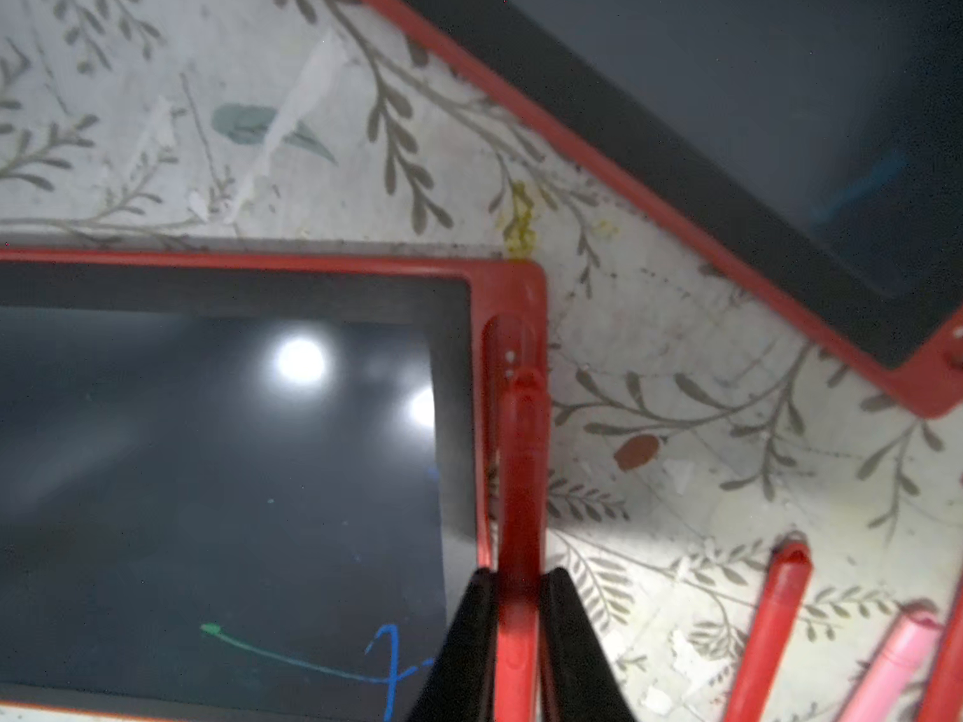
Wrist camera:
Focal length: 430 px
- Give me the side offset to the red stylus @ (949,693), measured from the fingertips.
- 4.2 inches right
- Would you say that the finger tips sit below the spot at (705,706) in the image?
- no
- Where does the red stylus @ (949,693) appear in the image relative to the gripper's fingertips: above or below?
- below
